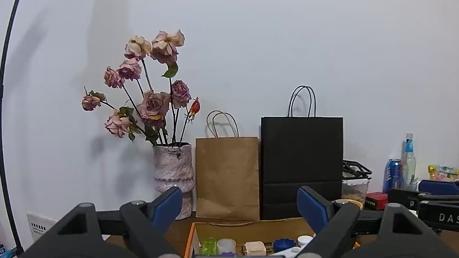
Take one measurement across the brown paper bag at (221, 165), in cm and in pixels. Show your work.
Real size ≈ 20.8 cm
Endpoints: (195, 166), (258, 165)
Size in pixels = √((258 − 195)² + (166 − 165)²) = 63 px
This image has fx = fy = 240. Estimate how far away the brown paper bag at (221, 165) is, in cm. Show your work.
Distance = focal length × real size ÷ size in pixels = 240 × 20.8 ÷ 63 = 79.2 cm
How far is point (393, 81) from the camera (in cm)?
80.1
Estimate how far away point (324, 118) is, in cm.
70.3
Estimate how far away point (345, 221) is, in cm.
8.2
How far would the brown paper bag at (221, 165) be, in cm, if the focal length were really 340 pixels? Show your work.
Distance = focal length × real size ÷ size in pixels = 340 × 20.8 ÷ 63 = 112.3 cm
